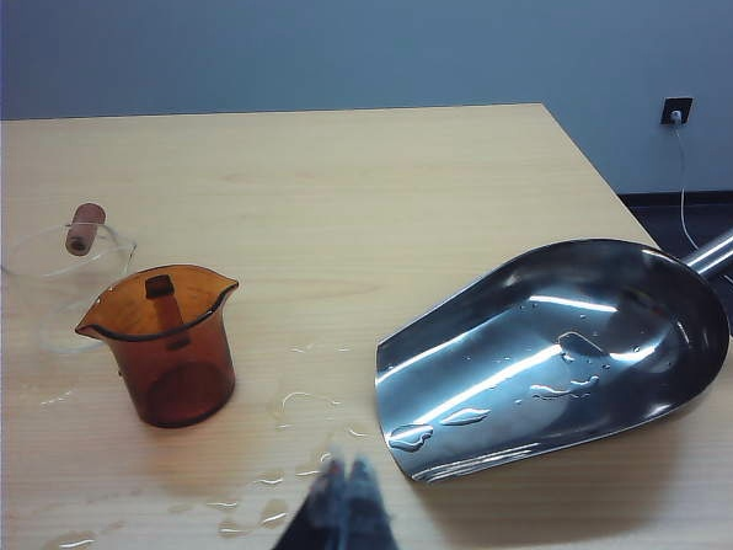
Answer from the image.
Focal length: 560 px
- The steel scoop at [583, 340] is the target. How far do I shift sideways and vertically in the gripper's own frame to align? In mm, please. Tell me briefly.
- It's 96 millimetres to the right and 99 millimetres down.
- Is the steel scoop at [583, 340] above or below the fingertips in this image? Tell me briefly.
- In the image, the steel scoop at [583, 340] is above the fingertips.
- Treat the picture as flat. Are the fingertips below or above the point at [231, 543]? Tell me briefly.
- In the picture, the fingertips are above the point at [231, 543].
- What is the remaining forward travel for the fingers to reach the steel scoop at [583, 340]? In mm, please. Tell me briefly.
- Still 153 millimetres.
